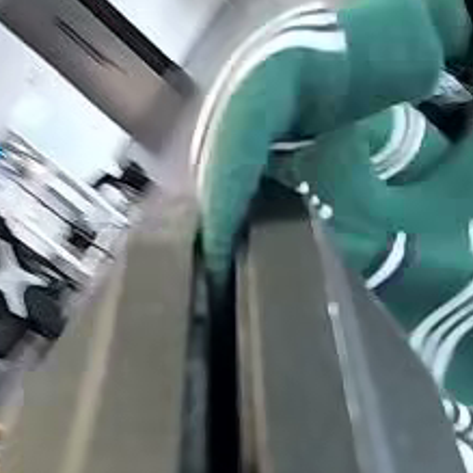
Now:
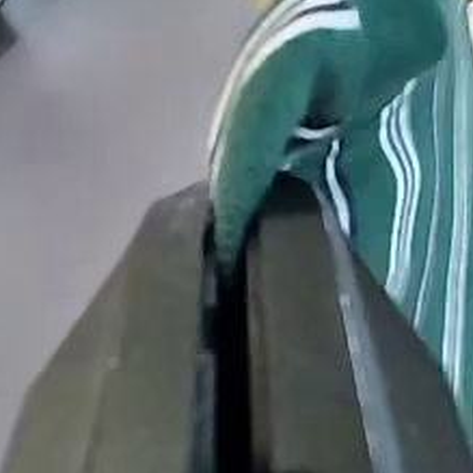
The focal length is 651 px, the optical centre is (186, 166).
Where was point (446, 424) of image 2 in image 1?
on the gripper
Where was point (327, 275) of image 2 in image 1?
on the gripper
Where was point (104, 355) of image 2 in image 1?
on the gripper
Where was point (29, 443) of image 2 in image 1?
on the gripper
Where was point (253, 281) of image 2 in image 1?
on the gripper
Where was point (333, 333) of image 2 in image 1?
on the gripper
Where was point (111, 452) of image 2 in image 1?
on the gripper
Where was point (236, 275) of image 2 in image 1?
on the gripper
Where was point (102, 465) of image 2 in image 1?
on the gripper
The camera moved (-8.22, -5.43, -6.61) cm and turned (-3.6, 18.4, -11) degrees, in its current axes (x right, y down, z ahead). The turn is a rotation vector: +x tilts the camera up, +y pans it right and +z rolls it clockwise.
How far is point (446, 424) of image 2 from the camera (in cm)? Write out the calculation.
Same point in image 1: it moves with the camera, so can't triangulate
Estimated depth ≈ 5.8 cm
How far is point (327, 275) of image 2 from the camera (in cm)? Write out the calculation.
Same point in image 1: it moves with the camera, so can't triangulate
Estimated depth ≈ 6.7 cm
